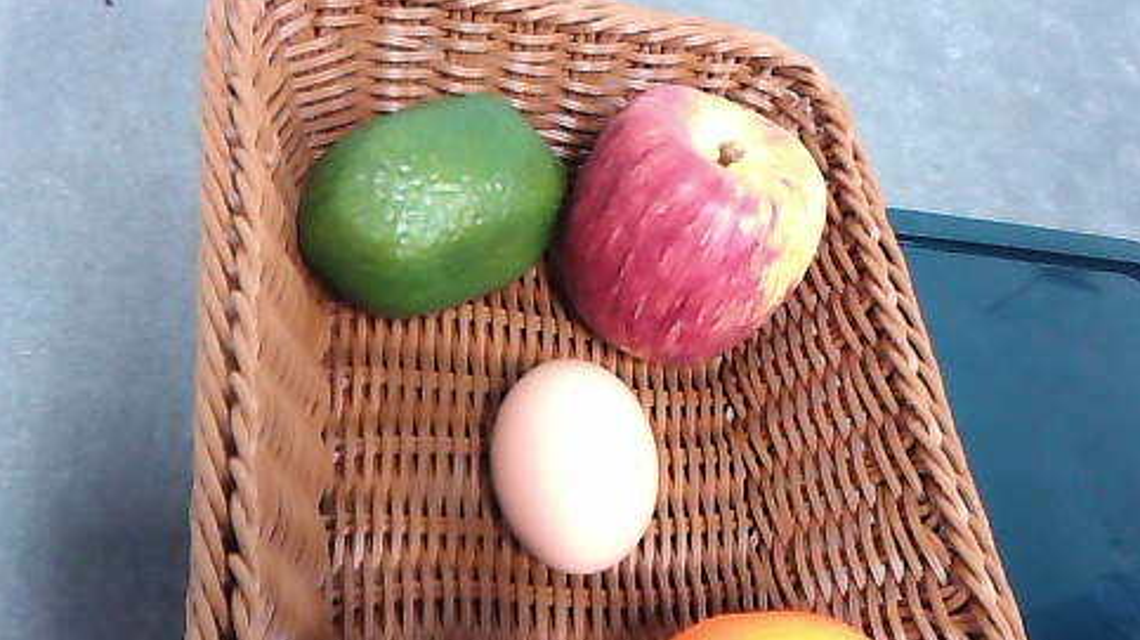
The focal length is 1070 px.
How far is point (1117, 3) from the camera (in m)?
0.551
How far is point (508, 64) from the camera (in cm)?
32.7
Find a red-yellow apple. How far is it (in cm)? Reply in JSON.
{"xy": [697, 204], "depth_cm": 28.0}
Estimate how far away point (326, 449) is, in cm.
29.0
